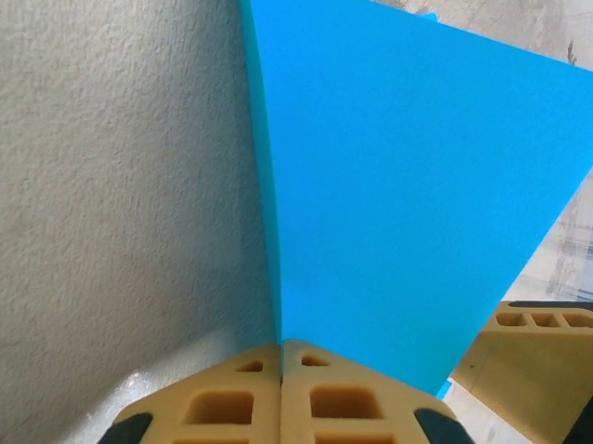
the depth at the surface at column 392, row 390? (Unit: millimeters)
71 millimeters
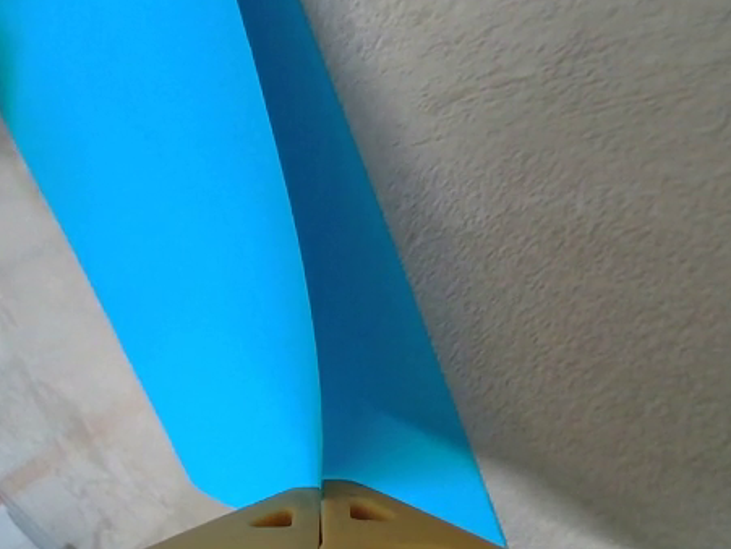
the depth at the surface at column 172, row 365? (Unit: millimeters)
154 millimeters
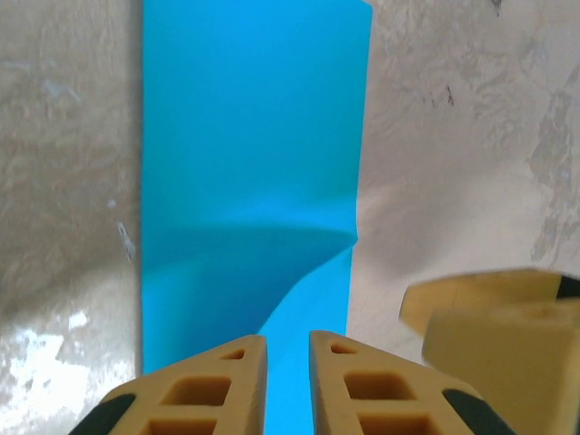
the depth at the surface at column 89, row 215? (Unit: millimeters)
103 millimeters
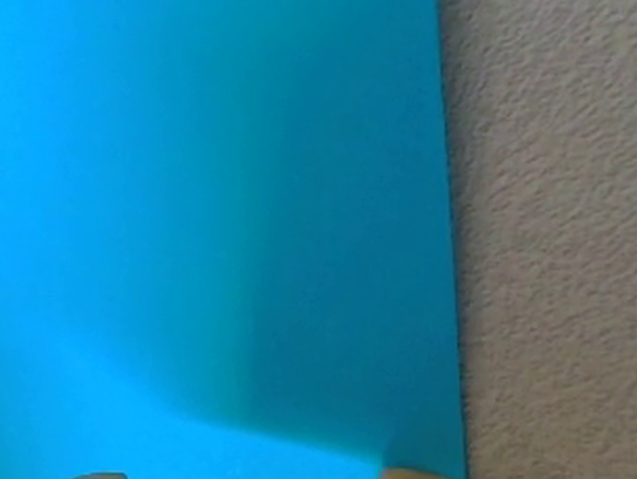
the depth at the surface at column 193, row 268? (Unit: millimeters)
97 millimeters
